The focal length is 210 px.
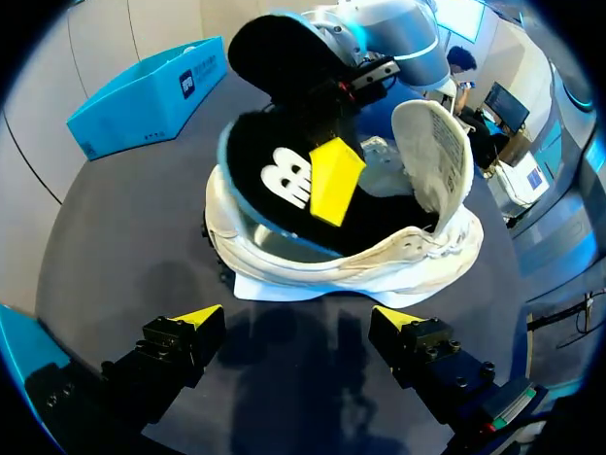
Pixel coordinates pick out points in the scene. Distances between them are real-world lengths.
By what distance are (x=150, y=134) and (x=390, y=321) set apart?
43.3 centimetres

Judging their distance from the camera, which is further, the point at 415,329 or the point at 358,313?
the point at 358,313

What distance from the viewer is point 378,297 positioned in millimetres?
179

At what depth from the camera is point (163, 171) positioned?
256mm

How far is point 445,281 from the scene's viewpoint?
16.5cm

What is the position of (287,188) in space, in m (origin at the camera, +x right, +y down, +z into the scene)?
(-0.007, -0.018, 0.094)

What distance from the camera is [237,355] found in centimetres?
15.4

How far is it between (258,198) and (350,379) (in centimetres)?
17.7

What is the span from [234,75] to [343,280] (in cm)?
63.1

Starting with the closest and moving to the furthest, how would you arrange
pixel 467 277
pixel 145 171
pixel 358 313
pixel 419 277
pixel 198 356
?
1. pixel 198 356
2. pixel 419 277
3. pixel 358 313
4. pixel 467 277
5. pixel 145 171

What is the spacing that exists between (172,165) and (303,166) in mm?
267

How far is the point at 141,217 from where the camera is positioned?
0.215 metres

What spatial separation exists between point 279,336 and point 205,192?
0.632 feet

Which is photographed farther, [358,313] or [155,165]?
[155,165]

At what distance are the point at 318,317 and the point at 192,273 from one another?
0.134 metres

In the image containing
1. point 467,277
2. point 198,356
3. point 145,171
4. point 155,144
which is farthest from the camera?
point 155,144

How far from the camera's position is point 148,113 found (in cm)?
23.4

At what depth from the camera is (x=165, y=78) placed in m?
0.211

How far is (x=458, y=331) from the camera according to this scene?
17.0 centimetres

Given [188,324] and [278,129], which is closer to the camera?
[188,324]

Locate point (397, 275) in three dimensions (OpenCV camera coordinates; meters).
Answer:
(0.076, 0.038, 0.149)

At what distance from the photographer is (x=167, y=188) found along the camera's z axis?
0.789 feet

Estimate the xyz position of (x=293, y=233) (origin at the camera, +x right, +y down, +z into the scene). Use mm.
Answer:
(-4, 3, 95)
